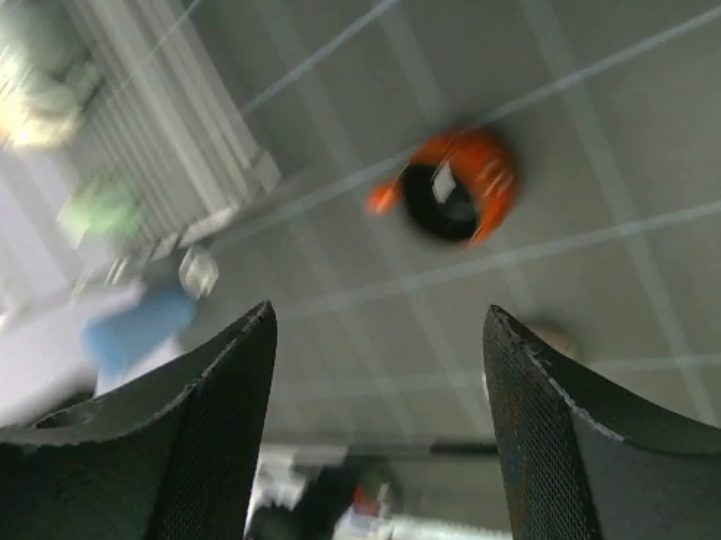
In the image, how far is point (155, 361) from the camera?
3.132 ft

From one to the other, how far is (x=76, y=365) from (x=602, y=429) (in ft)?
3.053

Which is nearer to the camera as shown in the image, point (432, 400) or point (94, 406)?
point (94, 406)

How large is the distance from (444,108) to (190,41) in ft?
1.012

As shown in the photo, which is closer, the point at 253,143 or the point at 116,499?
the point at 116,499

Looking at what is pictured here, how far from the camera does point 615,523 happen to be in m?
0.064

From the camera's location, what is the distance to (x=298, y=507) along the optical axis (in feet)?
2.309

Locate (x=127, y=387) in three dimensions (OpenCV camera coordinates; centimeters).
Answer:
(-3.8, 1.9, 9.5)

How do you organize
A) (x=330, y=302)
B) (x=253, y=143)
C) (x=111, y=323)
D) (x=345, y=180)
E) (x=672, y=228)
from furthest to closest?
1. (x=111, y=323)
2. (x=330, y=302)
3. (x=253, y=143)
4. (x=345, y=180)
5. (x=672, y=228)

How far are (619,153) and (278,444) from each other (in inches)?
26.82

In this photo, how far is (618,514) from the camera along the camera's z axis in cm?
6.4

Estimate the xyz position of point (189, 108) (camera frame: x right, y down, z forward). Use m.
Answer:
(-0.191, -0.181, 0.641)

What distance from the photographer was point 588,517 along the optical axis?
7.3 cm

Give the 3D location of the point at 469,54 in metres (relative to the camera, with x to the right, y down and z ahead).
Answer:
(0.079, -0.156, 0.403)

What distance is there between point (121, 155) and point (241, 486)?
750mm

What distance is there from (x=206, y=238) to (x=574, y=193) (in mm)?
401

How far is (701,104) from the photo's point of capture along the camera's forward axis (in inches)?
12.73

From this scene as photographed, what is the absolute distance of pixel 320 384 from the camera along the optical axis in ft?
2.390

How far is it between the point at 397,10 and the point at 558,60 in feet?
0.431

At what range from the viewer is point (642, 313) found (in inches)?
16.04

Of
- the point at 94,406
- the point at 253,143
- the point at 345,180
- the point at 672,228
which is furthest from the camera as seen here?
the point at 253,143

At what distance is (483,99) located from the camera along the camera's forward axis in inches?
16.20

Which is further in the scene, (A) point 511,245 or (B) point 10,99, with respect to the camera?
(B) point 10,99
